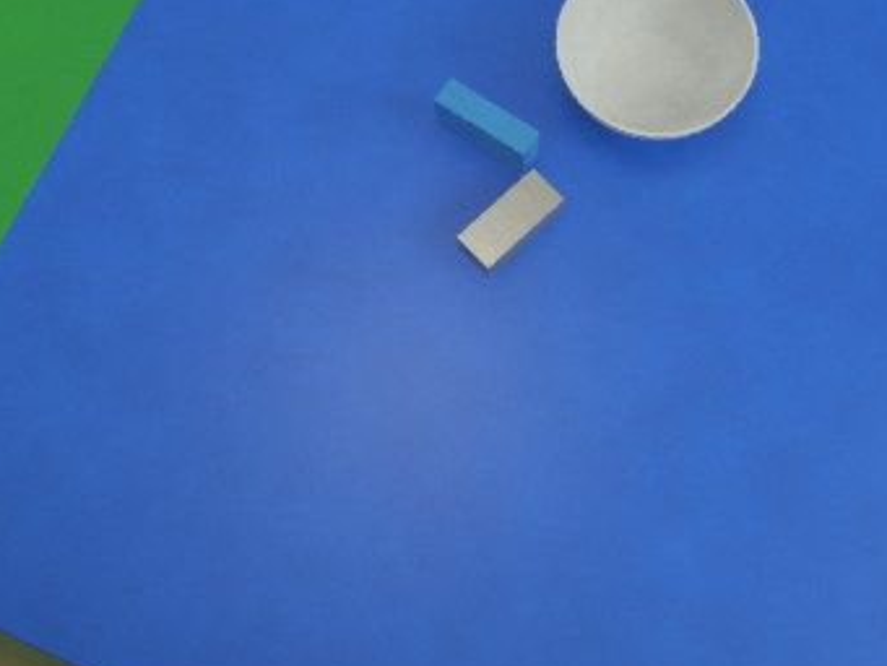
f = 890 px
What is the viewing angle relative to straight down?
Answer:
Approx. 12 deg.
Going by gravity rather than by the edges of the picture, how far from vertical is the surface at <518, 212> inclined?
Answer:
Approx. 90 deg.
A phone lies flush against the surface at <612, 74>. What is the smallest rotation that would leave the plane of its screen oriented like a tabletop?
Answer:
Approx. 0 deg.
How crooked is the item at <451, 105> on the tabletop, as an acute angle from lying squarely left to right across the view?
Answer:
Approx. 34 deg.
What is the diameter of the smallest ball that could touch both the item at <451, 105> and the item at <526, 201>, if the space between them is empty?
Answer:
Approx. 0.9 centimetres.
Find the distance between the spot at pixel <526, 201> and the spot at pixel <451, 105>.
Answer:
Approx. 10.6 centimetres.
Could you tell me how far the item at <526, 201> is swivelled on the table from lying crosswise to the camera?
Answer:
Approx. 43 deg.
